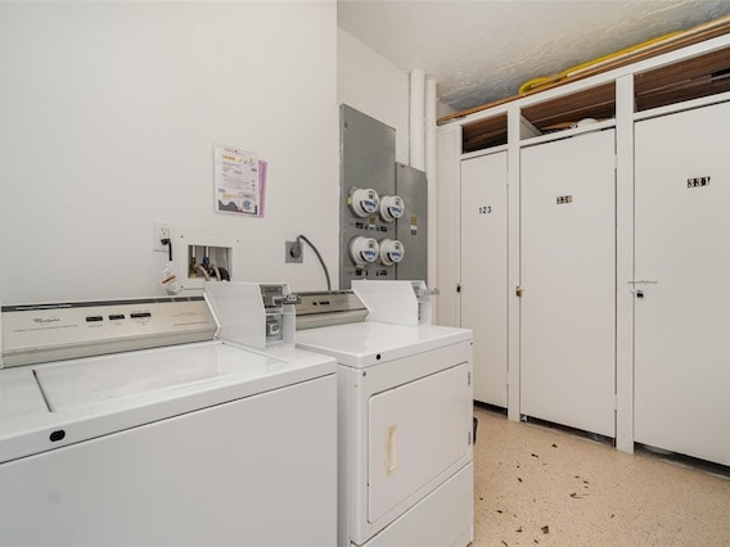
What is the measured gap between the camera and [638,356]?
2288 mm

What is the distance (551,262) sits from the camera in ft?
8.69

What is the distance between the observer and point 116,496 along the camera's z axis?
0.66 m

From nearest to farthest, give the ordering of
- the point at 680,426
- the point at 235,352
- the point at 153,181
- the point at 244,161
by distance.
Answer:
the point at 235,352
the point at 153,181
the point at 244,161
the point at 680,426

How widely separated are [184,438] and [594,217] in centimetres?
275

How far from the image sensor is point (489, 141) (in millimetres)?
3455

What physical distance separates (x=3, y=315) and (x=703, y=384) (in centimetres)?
331

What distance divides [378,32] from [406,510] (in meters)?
2.90

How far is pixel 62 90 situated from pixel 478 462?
2.74 m

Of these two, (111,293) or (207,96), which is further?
(207,96)

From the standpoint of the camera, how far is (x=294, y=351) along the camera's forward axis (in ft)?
3.80

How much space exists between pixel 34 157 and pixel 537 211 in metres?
2.89

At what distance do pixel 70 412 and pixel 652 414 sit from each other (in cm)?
295

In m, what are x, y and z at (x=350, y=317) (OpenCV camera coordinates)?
(-0.07, 0.23, 1.83)

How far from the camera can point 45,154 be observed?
126 cm

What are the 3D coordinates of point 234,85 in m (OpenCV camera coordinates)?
(-0.62, -0.91, 1.72)

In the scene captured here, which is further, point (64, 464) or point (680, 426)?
point (680, 426)

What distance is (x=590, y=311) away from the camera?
97.7 inches

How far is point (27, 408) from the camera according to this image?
2.28ft

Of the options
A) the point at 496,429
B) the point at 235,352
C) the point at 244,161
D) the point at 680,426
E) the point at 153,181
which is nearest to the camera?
the point at 235,352

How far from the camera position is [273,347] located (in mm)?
1171

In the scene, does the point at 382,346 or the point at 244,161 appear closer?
the point at 382,346

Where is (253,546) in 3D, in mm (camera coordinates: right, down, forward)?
(-261, 645, 841)
